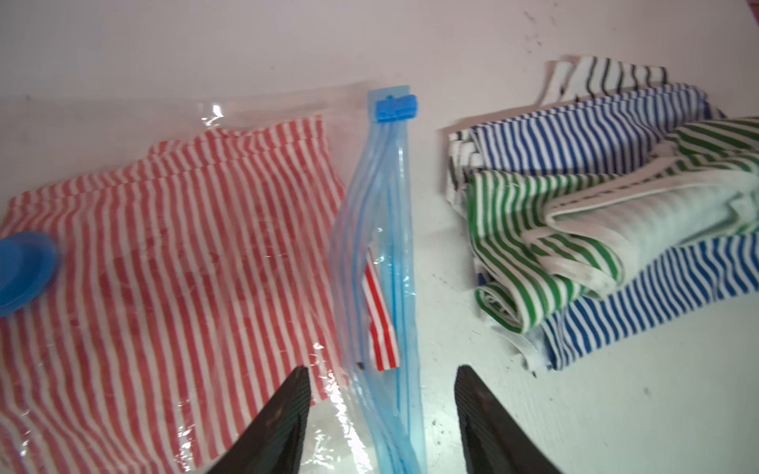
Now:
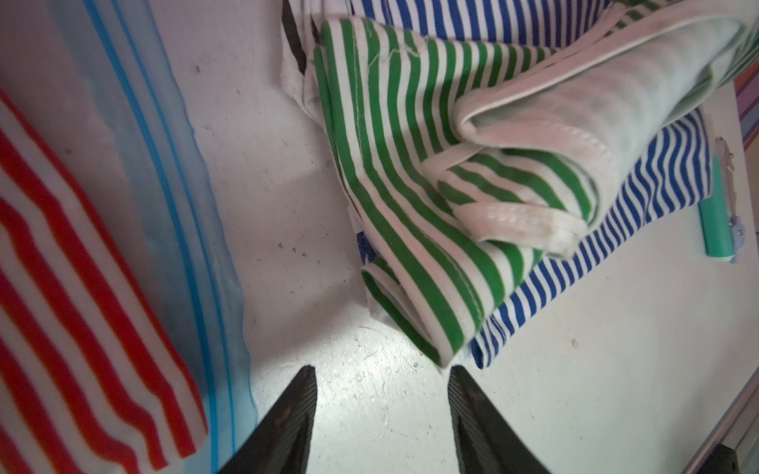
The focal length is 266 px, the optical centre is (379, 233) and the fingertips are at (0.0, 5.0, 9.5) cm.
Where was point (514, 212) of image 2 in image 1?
[571, 264]
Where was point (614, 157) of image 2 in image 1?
[633, 248]
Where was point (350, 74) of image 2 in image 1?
[483, 196]
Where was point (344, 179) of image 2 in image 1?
[475, 244]
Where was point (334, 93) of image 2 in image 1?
[474, 204]
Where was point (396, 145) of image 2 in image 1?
[504, 229]
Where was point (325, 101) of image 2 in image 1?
[469, 208]
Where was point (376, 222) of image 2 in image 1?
[491, 260]
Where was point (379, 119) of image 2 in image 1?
[495, 214]
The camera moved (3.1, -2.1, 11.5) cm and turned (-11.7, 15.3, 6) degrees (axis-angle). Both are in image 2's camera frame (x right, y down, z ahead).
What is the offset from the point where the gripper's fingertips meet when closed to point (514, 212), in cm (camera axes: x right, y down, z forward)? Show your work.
Match in image 1: (571, 264)
Lens distortion: small
Corrected for the turn = (571, 264) rotated by (11.7, -15.3, -6) degrees = (478, 195)
Shift in x = 478 − 514 = -36 px
Pixels from centre = 478 − 379 = 99 px
Depth = (focal length × move right − pixels from centre × move ahead) ÷ shift = (266 × 3.1 − 99 × 11.5) ÷ (-36) = (824.6 − 1138.5) ÷ (-36) = -313.9 ÷ (-36) = 8.7 cm
Right of the camera = (x − centre x) × depth ÷ focal length = (514 − 379) × 8.7 ÷ 266 = 4.4 cm
Down from the camera = (y − centre y) × depth ÷ focal length = (212 − 233) × 8.7 ÷ 266 = -0.7 cm
Offset = (right, down, depth) − fingertips = (4.4, -0.7, 8.7) − (0.0, 5.0, 9.5) = (4.4, -5.7, -0.8) cm
Between the fingers? no
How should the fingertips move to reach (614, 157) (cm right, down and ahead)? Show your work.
Match in image 1: (633, 248)
Lens distortion: small
Corrected for the turn = (633, 248) rotated by (11.7, -15.3, -6) degrees = (523, 176)
Shift in x = 523 − 614 = -91 px
Pixels from centre = 523 − 379 = 144 px
Depth = (focal length × move right − pixels from centre × move ahead) ÷ shift = (266 × 3.1 − 144 × 11.5) ÷ (-91) = (824.6 − 1656) ÷ (-91) = -831.4 ÷ (-91) = 9.1 cm
Right of the camera = (x − centre x) × depth ÷ focal length = (614 − 379) × 9.1 ÷ 266 = 8.0 cm
Down from the camera = (y − centre y) × depth ÷ focal length = (157 − 233) × 9.1 ÷ 266 = -2.6 cm
Offset = (right, down, depth) − fingertips = (8.0, -2.6, 9.1) − (0.0, 5.0, 9.5) = (8.0, -7.6, -0.4) cm
Between the fingers? no
